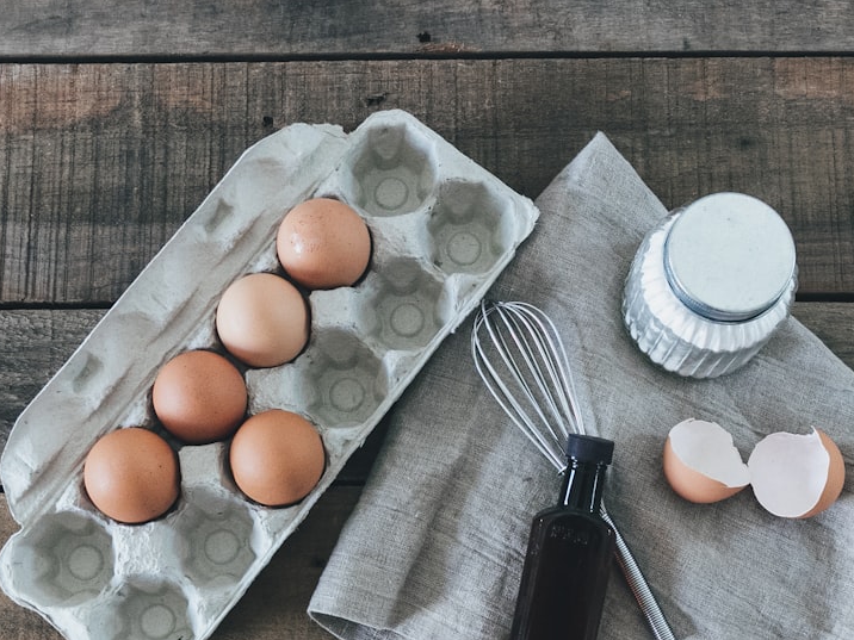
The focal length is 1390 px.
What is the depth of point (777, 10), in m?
0.75
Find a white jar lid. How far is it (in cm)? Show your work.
Pixel: (729, 256)
Opposite edges: (666, 242), (793, 272)
Span in pixels = √((793 − 666)² + (272 − 242)²) = 130 px
True span ≈ 5.9 cm
Depth = focal length × true span ÷ span in pixels = 1390 × 5.9 ÷ 130 = 63.1 cm
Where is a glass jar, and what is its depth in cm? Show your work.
Pixel: (710, 285)
Opposite edges: (655, 361), (767, 206)
Span in pixels = √((767 − 655)² + (361 − 206)²) = 191 px
True span ≈ 8.6 cm
Depth = focal length × true span ÷ span in pixels = 1390 × 8.6 ÷ 191 = 62.6 cm
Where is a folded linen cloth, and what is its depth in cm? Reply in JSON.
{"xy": [719, 569], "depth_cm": 67.6}
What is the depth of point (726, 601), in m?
0.68
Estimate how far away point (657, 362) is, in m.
0.68
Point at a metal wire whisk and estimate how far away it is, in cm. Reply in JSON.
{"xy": [550, 415], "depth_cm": 68.1}
